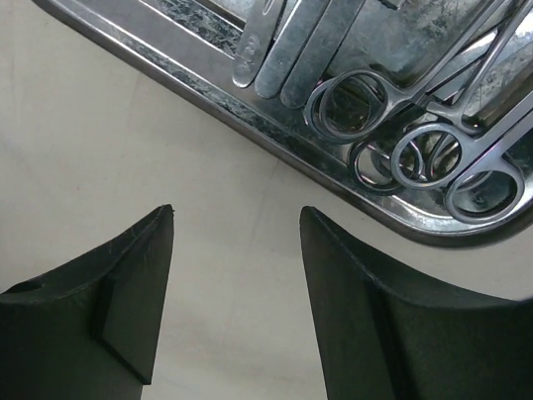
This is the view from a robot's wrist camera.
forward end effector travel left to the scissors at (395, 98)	1.3 inches
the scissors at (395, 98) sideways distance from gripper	right 2.4 inches
